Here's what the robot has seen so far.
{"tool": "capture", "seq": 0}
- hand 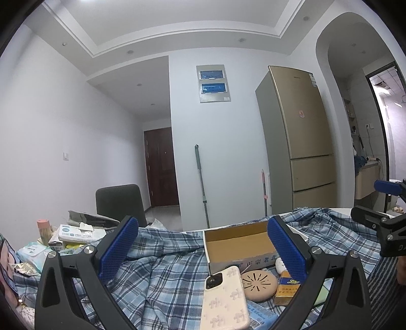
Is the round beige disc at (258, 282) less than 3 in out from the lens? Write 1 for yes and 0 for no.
0
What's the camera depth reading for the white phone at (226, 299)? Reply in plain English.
I'd say 6.8 in.
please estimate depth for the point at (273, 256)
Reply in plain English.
Around 10.6 in.
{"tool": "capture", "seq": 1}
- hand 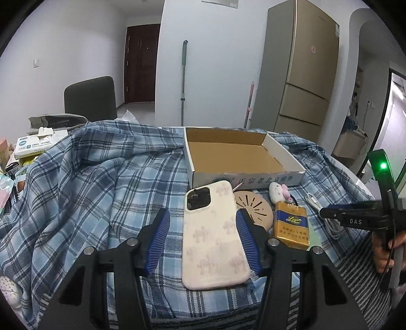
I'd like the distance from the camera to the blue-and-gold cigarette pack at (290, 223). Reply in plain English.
I'd estimate 7.3 in.
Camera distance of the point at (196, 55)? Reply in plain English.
Around 42.1 in.
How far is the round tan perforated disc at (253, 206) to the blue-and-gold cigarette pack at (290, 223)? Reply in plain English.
approx 2.5 in
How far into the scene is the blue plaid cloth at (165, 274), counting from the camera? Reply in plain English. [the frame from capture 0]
The blue plaid cloth at (165, 274) sits about 11.3 in away.
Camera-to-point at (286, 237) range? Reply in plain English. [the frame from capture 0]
I'd say 3.2 in.
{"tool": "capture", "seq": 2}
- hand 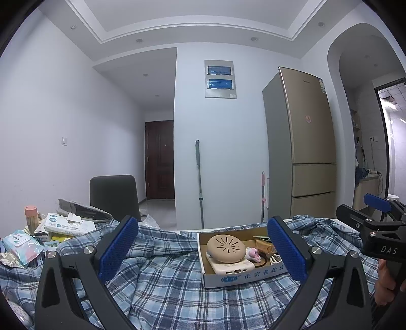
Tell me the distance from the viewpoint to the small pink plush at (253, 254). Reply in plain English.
Around 12.1 in.
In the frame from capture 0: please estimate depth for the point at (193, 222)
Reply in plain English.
59.9 in.
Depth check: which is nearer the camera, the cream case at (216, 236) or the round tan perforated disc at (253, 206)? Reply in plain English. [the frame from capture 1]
I'd say the cream case.
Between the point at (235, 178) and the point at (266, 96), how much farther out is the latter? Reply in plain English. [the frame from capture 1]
By about 35.8 in.
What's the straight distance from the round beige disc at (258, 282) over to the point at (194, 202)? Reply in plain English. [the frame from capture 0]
Around 52.2 in, point to point.
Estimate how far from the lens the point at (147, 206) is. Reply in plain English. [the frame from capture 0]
153.4 in from the camera.
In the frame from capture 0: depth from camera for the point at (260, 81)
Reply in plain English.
60.5 in, roughly.
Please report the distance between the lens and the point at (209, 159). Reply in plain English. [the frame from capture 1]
Looks like 13.3 in.
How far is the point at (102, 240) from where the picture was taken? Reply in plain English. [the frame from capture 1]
Looks like 5.9 in.
